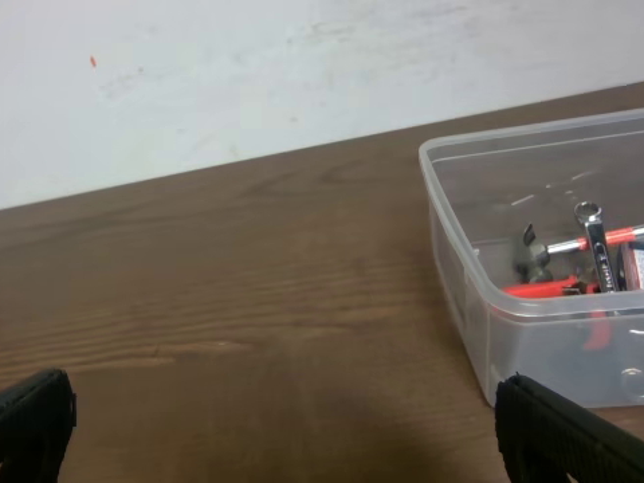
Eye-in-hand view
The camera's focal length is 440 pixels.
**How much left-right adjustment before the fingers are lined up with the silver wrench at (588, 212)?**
right by 225 mm

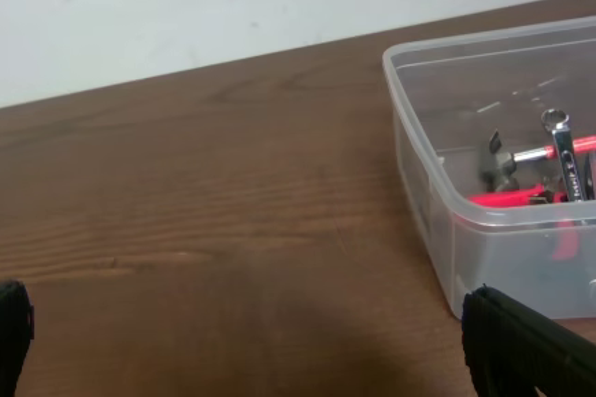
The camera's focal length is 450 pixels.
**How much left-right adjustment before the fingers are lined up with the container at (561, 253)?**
right by 146 mm

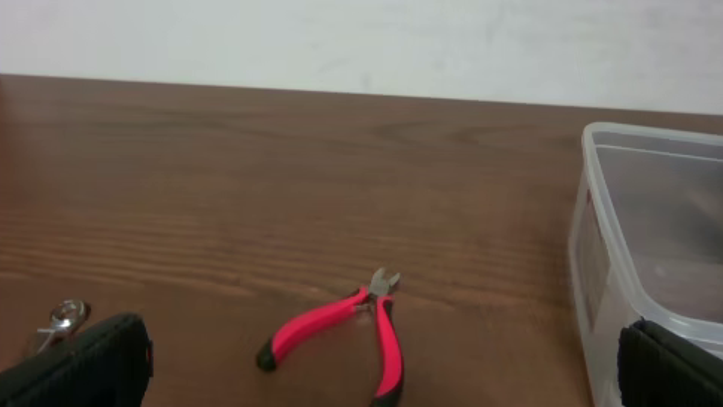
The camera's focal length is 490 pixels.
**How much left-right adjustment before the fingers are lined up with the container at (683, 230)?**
right by 227 mm

